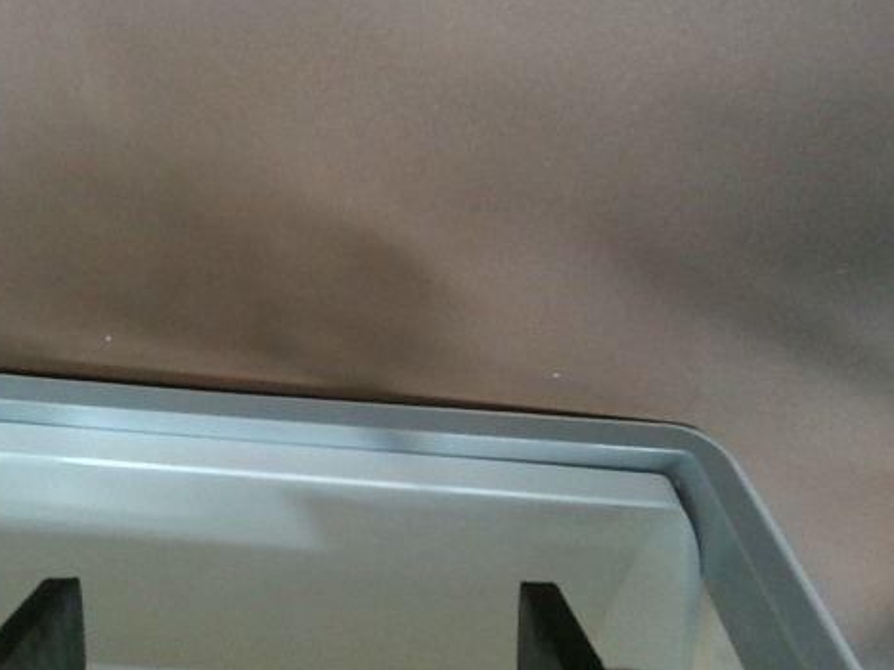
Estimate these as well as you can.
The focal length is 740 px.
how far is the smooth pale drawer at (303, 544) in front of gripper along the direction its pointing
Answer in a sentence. Ignoring sideways offset, the smooth pale drawer at (303, 544) is ahead of the fingertips along the approach axis by 4.7 cm.
